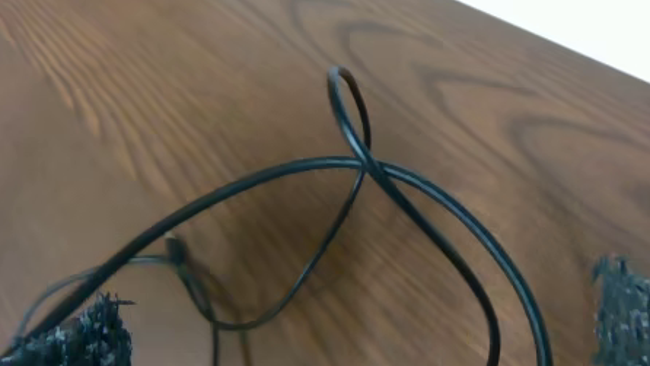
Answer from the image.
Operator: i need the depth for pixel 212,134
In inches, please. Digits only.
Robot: 17.2
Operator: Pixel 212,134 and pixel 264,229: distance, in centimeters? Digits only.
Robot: 11.6
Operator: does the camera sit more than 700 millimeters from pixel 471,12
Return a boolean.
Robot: false
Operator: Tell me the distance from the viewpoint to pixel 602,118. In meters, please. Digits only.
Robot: 0.371
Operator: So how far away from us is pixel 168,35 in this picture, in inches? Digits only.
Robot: 20.8
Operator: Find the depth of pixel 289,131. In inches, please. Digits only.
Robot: 16.6
